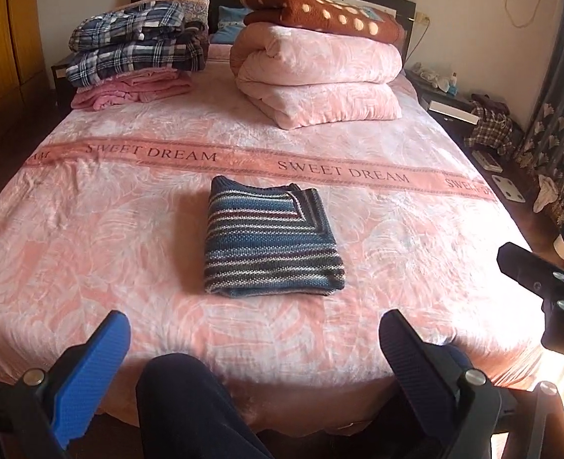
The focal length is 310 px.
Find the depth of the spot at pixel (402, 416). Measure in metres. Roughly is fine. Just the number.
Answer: 0.49
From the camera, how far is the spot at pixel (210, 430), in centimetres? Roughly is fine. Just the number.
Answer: 31
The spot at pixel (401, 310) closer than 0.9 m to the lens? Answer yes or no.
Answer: yes
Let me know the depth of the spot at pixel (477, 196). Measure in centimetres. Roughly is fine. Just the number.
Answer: 94
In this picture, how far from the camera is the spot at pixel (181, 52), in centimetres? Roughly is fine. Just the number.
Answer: 95
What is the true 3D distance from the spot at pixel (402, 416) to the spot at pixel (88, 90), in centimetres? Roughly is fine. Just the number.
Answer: 146
